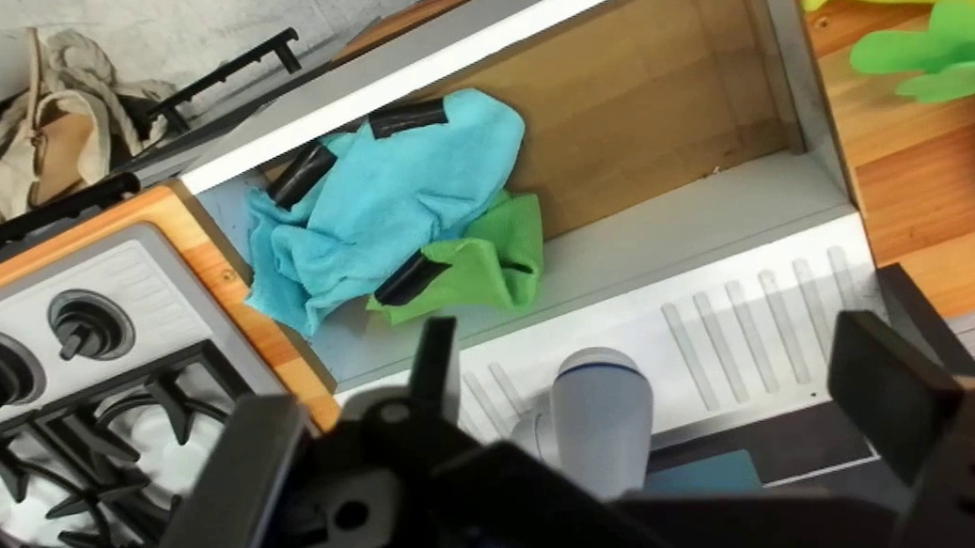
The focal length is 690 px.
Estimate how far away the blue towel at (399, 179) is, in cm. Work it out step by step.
Physical size: about 18.3 cm
Edges: (253, 279), (509, 105)
Size in the image = sqrt((509 - 253)^2 + (279 - 105)^2) = 310 px
Depth = focal length * physical size / size in the image = 690 * 18.3 / 310 = 40.7 cm
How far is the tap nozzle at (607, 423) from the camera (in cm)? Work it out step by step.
Physical size: about 5.8 cm
Edges: (552, 423), (652, 423)
Size in the image = 652 - 552 = 100 px
Depth = focal length * physical size / size in the image = 690 * 5.8 / 100 = 40.0 cm
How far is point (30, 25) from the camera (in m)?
0.918
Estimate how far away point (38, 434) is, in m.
0.434
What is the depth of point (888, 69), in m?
0.286
